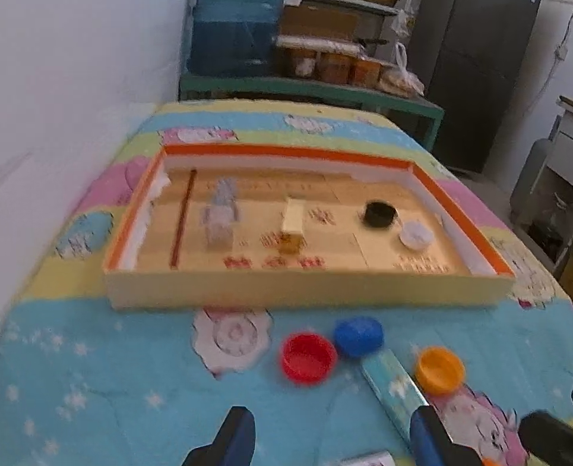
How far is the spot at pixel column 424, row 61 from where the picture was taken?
74.3 inches
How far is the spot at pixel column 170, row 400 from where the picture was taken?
6.6 inches
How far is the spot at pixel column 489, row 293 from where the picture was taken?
10.0 inches
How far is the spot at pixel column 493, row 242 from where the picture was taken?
14.3 inches
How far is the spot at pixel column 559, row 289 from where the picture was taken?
12.1 inches
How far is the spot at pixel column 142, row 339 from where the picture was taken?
7.9 inches
